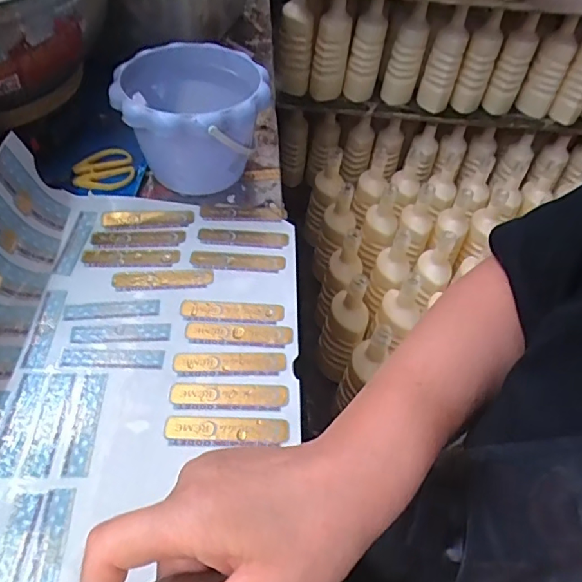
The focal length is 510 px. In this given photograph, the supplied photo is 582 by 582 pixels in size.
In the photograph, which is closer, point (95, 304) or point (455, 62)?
point (95, 304)

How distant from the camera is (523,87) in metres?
1.294

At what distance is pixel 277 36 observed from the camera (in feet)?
3.812

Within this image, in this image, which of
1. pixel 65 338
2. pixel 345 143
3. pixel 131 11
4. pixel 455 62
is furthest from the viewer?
pixel 345 143

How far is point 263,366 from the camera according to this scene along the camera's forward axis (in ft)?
1.421

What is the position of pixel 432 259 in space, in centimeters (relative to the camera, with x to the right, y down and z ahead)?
(28.2, -6.2, 102.5)

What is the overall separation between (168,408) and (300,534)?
0.711ft

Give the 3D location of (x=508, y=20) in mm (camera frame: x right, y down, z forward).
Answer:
(495, -613, 1167)

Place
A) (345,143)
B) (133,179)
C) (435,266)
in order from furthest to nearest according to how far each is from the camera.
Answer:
(345,143) → (435,266) → (133,179)

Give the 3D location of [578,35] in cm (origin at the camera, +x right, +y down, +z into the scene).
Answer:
(67.6, -60.2, 120.8)

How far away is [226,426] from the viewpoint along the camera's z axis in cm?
39.5

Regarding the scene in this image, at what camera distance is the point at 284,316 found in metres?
0.466

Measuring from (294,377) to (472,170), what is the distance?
1.165 m

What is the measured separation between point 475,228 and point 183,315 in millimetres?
805

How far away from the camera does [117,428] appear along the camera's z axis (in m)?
0.389

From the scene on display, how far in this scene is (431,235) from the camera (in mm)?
1144

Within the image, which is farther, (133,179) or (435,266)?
(435,266)

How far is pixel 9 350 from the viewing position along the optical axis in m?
0.428

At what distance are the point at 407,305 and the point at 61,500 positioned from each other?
2.264 ft

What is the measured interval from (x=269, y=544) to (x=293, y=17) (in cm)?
108.8

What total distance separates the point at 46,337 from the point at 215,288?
151 millimetres

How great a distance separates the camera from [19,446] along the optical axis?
37.6cm

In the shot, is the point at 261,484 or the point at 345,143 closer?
the point at 261,484
